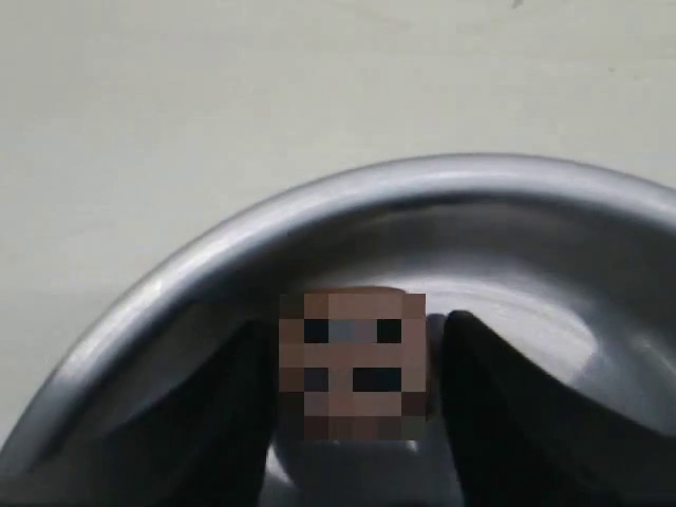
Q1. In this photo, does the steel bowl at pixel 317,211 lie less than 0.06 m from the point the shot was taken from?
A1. No

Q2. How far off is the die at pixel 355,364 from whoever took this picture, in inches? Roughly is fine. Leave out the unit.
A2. 4

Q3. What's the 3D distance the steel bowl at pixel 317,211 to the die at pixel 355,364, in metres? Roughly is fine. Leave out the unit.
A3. 0.03

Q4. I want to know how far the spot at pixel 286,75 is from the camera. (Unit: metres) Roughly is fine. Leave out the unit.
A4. 0.15

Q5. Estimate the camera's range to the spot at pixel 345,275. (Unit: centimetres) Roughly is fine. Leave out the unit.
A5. 12

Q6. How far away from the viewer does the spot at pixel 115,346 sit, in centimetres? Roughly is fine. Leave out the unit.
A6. 9

